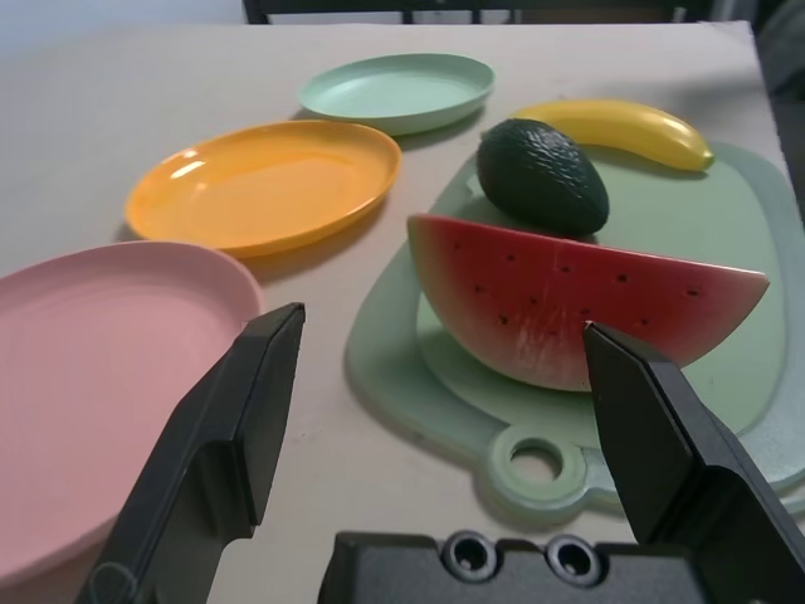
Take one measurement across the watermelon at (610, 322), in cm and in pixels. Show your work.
Real size ≈ 11.2 cm
Edges: (423, 289), (720, 342)
Size in pixels = √((720 - 423)² + (342 - 289)²) = 302 px
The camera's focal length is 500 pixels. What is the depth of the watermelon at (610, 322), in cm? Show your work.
Distance = focal length · real size / size in pixels = 500 · 11.2 / 302 = 18.5 cm
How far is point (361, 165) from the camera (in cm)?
40.3
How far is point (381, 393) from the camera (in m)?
0.226
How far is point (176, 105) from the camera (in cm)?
58.9
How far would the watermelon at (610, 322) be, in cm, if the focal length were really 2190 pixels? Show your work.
Distance = focal length · real size / size in pixels = 2190 · 11.2 / 302 = 81.2 cm
